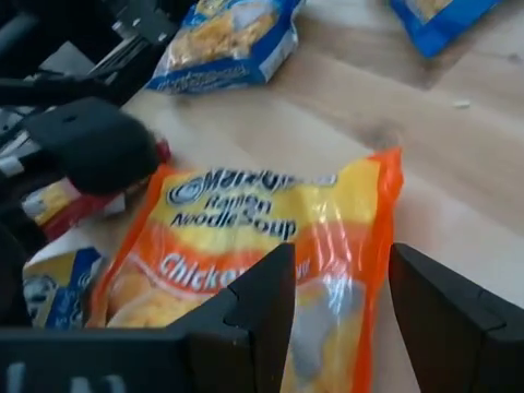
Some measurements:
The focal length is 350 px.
[request] teleop check: sideways distance from claw to the blue packet at (x=438, y=20)? A rough figure will do.
[reply] 6cm right
[request] The blue packet at (x=438, y=20) — how far ahead of the fingertips along the approach axis? A rough figure will do.
[reply] 11cm
